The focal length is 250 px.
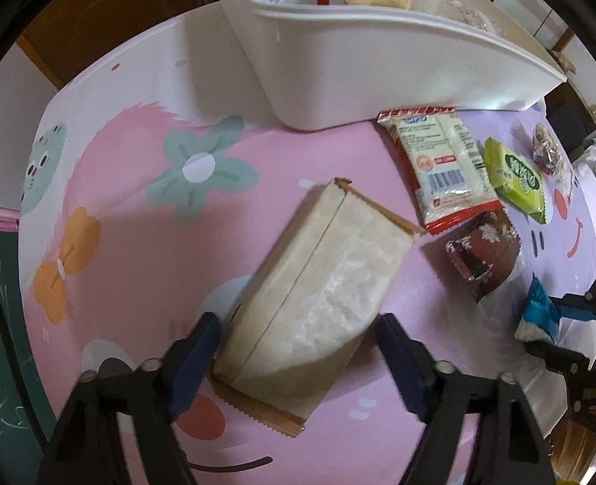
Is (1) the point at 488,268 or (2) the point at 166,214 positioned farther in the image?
(2) the point at 166,214

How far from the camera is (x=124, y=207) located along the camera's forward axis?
132 millimetres

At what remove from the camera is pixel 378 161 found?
5.45 inches

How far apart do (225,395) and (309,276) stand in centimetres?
7.4

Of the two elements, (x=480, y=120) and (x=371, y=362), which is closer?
(x=371, y=362)

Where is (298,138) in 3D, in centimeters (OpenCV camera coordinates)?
(0.0, -6.3, 14.1)

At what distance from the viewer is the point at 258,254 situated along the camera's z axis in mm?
126

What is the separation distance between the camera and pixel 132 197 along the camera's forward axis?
13.3 cm

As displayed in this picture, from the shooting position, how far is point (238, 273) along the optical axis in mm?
124

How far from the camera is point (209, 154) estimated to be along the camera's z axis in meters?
0.139

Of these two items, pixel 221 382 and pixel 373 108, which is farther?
pixel 373 108

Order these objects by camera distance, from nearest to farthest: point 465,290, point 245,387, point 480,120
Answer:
point 245,387
point 465,290
point 480,120

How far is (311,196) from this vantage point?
0.133 metres

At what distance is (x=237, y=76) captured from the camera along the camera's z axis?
0.507 ft

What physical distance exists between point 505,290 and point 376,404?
97 millimetres

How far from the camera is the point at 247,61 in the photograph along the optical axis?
159mm

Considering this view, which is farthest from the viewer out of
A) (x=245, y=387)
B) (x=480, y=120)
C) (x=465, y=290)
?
(x=480, y=120)

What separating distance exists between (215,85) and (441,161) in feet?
0.552

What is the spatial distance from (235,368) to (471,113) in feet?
0.843

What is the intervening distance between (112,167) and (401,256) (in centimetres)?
20.2

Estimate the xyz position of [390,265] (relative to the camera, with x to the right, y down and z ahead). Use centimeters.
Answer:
(4.5, 1.1, 11.3)

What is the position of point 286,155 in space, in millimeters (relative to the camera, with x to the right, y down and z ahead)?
(-6, -51, 138)

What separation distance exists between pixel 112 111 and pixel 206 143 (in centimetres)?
12.6
